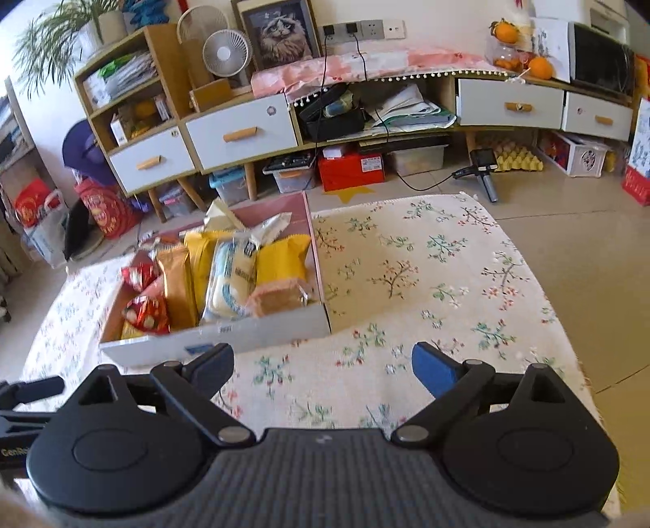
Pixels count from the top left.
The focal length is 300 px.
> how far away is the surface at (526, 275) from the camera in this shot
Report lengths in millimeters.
That's 269 millimeters.
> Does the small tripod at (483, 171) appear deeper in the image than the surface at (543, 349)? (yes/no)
Yes.
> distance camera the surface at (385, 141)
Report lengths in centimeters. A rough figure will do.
That's 93 centimeters.
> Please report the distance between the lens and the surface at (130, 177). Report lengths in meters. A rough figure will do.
It's about 0.99 meters away.
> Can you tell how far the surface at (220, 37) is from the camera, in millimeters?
Roughly 741 millimeters from the viewpoint.
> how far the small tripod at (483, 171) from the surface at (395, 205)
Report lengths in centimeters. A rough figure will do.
It's about 65 centimeters.
